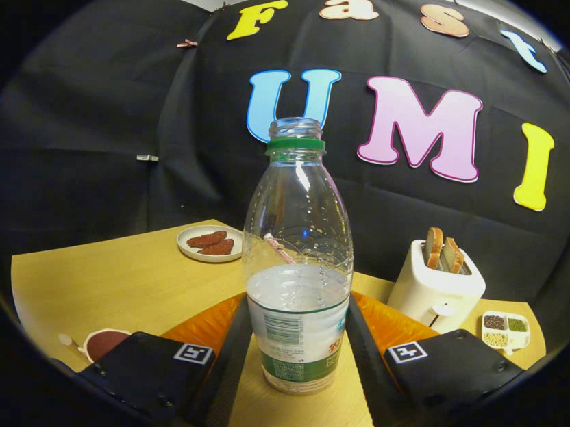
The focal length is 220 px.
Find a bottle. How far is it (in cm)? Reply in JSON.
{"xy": [296, 257], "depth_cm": 9.8}
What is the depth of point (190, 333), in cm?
8.2
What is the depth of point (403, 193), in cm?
53.9
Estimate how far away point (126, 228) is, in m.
0.85
